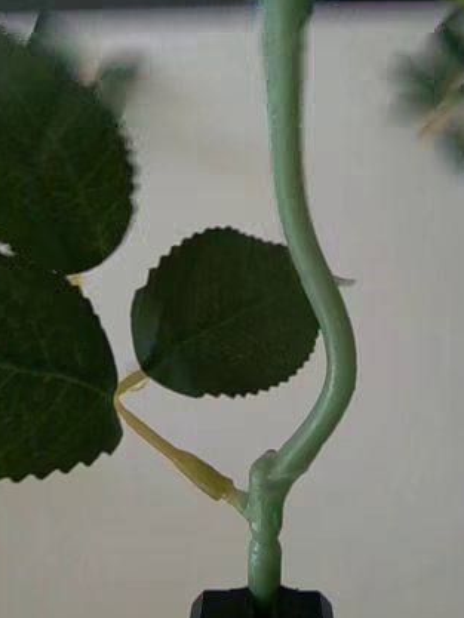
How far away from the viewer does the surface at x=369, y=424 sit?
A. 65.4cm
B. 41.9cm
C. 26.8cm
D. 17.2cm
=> B.
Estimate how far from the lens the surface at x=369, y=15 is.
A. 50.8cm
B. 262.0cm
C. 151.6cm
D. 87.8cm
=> A.
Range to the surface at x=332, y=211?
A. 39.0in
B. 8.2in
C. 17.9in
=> C.
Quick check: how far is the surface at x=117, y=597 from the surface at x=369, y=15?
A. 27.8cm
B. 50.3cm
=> B.
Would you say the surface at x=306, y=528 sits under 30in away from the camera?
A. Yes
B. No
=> A.
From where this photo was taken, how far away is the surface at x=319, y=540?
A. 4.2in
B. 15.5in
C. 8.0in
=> B.
